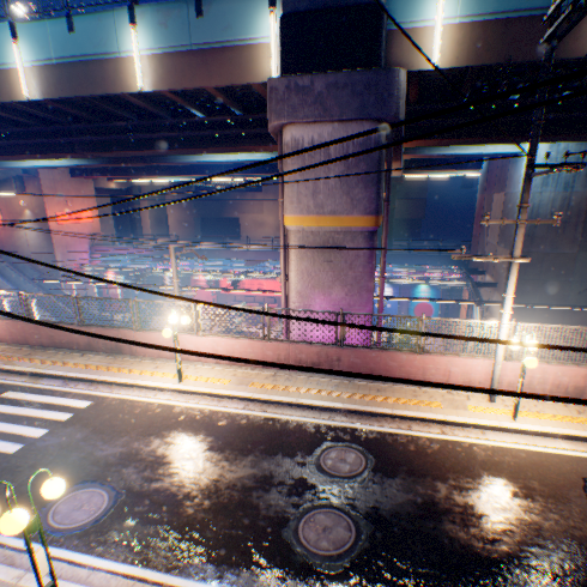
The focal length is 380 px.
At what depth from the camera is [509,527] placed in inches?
261

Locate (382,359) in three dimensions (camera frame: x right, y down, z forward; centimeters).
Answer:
(288, 218, 1204)

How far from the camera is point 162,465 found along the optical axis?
8.64m

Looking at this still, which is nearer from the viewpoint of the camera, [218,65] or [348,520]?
[348,520]

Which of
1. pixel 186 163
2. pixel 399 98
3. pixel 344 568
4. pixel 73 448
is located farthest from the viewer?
pixel 186 163

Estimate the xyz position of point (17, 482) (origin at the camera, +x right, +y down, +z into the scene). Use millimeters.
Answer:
(-6013, 4149, 8214)

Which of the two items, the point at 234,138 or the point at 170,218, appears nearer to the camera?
the point at 234,138

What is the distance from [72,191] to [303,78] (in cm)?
3540

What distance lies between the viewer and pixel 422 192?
168ft

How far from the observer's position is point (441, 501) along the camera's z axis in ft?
24.0

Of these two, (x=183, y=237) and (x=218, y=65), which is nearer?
(x=218, y=65)

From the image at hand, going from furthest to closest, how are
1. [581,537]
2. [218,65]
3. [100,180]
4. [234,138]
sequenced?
[100,180], [234,138], [218,65], [581,537]

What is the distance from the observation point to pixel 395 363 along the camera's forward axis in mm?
11954

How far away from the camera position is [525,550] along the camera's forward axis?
615 centimetres

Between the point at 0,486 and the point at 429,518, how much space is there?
8971 mm

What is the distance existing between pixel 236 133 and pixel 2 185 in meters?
28.8

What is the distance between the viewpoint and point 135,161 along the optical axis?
82.5ft

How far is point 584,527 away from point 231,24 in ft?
53.8

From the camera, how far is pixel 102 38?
14.6 meters

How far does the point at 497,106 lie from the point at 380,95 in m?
5.64

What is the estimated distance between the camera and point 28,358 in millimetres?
14577

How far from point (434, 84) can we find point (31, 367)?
57.5ft

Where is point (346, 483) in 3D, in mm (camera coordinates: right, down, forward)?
(1163, 4125, 7899)
